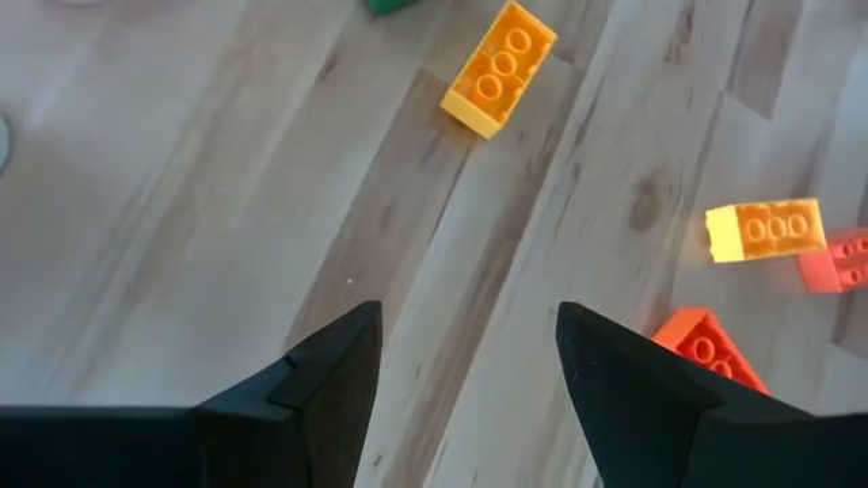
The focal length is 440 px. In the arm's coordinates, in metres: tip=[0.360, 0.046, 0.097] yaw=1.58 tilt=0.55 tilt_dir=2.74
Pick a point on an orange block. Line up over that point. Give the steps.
Orange block: at (501, 68)
Where the gripper would land: (405, 321)
Error right in the picture ≈ 0.046 m
Error up in the picture ≈ 0.130 m
Picture right, in the arm's axes = (cos(yaw), sin(yaw)) = (cos(1.58), sin(1.58)) = (-0.009, 1.000)
Picture up, in the arm's axes = (-sin(yaw), cos(yaw)) = (-1.000, -0.009)
Move = error right * picture right + error up * picture up = 0.046 * (-0.009, 1.000) + 0.130 * (-1.000, -0.009) = (-0.130, 0.045) m
New position = tip + move = (0.360, 0.046) + (-0.130, 0.045) = (0.230, 0.091) m
Distance to move = sqrt((-0.130)^2 + 0.045^2) = 0.138 m
Lined up already (within 0.02 m)? 0.138 >= 0.02, so no
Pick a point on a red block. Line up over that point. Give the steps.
Red block: at (705, 344)
Where the gripper would land: (405, 321)
Error right in the picture ≈ 0.159 m
Error up in the picture ≈ -0.014 m
Picture right, in the arm's axes = (cos(yaw), sin(yaw)) = (cos(1.58), sin(1.58)) = (-0.009, 1.000)
Picture up, in the arm's axes = (-sin(yaw), cos(yaw)) = (-1.000, -0.009)
Move = error right * picture right + error up * picture up = 0.159 * (-0.009, 1.000) + (-0.014) * (-1.000, -0.009) = (0.013, 0.159) m
New position = tip + move = (0.360, 0.046) + (0.013, 0.159) = (0.373, 0.205) m
Distance to move = sqrt(0.013^2 + 0.159^2) = 0.160 m
Lined up already (within 0.02 m)? 0.160 >= 0.02, so no
